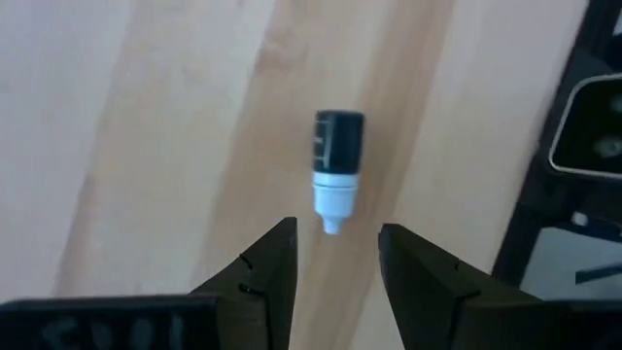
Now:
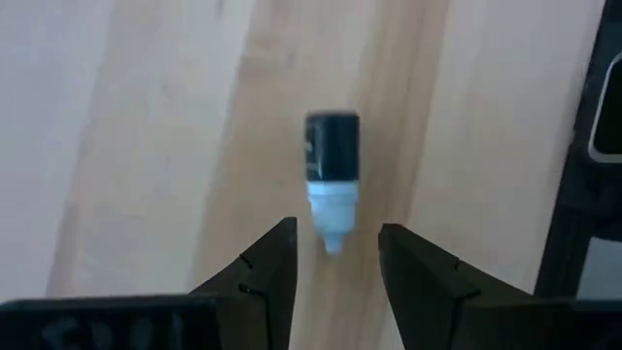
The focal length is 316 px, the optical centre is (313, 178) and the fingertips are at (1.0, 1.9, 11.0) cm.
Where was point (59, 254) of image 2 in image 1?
[74, 228]
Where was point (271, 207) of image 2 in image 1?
[278, 194]
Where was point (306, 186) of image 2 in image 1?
[311, 174]
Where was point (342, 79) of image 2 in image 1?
[350, 78]
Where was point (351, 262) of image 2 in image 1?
[347, 243]
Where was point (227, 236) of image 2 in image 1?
[236, 219]
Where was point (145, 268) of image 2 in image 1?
[156, 247]
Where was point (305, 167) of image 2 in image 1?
[312, 158]
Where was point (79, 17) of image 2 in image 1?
out of view
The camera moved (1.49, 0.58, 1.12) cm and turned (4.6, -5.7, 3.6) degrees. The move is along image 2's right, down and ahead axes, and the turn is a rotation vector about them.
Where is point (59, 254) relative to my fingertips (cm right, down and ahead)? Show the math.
Same point in image 1: (74, 228)
Lens distortion: small
With the camera's turn undone = (74, 228) rotated by (-4.6, 5.7, -3.6) degrees = (121, 264)
Shift in x = 121 - 59 = 62 px
Pixels from centre = 121 - 313 = -192 px
Depth = (focal length * move right - pixels from centre * move ahead) / shift = (316 * 1.49 - (-192) * 1.12) / 62 = (470.84 - (-215.04)) / 62 = 685.88 / 62 = 11.1 cm
Right of the camera ≈ -9.1 cm
Down from the camera ≈ 2.7 cm
From the fingertips = (right, down, depth) - fingertips = (-9.1, 2.7, 11.1) - (1.0, 1.9, 11.0) = (-10.1, 0.8, 0.1) cm
Between the fingers? no
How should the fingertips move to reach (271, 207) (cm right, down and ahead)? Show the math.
Same point in image 1: (278, 194)
Lens distortion: small
With the camera's turn undone = (278, 194) rotated by (-4.6, 5.7, -3.6) degrees = (311, 221)
Shift in x = 311 - 271 = 40 px
Pixels from centre = 311 - 313 = -2 px
Depth = (focal length * move right - pixels from centre * move ahead) / shift = (316 * 1.49 - (-2) * 1.12) / 40 = (470.84 - (-2.24)) / 40 = 473.08 / 40 = 11.8 cm
Right of the camera = (x - centre x) * depth / focal length = (271 - 313) * 11.8 / 316 = -1.6 cm
Down from the camera = (y - centre y) * depth / focal length = (207 - 178) * 11.8 / 316 = 1.1 cm
From the fingertips = (right, down, depth) - fingertips = (-1.6, 1.1, 11.8) - (1.0, 1.9, 11.0) = (-2.6, -0.8, 0.8) cm
Between the fingers? maybe
